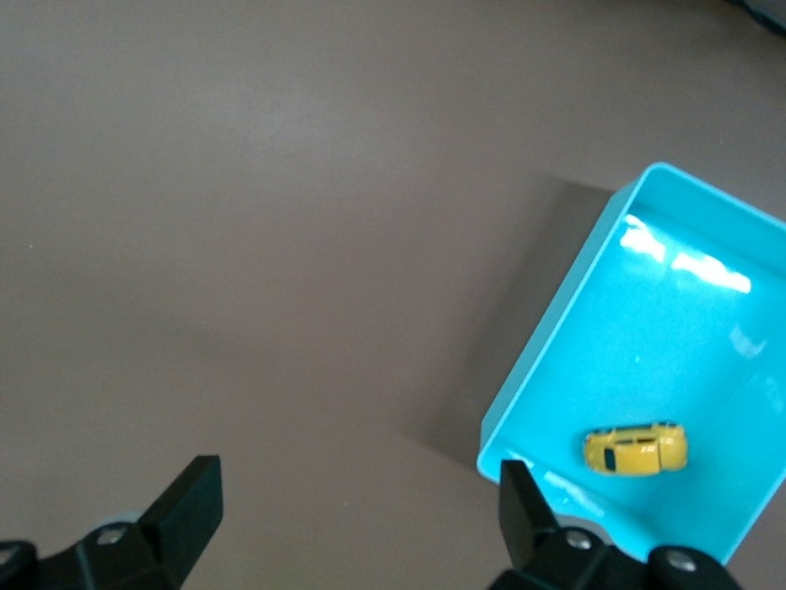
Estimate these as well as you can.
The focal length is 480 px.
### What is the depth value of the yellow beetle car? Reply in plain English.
Seen from the camera, the yellow beetle car lies at a depth of 48.5 centimetres.

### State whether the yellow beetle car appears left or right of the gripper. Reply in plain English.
The lateral correction needed for the yellow beetle car is to the right.

